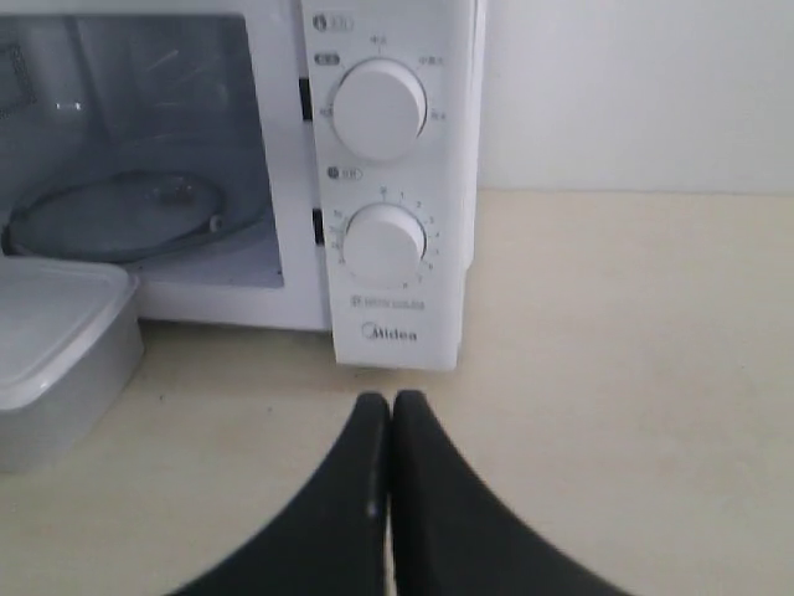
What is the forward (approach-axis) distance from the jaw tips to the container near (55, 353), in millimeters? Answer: 211 millimeters
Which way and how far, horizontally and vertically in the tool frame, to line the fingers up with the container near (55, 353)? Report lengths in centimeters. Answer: left 18.9 centimeters, then down 9.2 centimeters
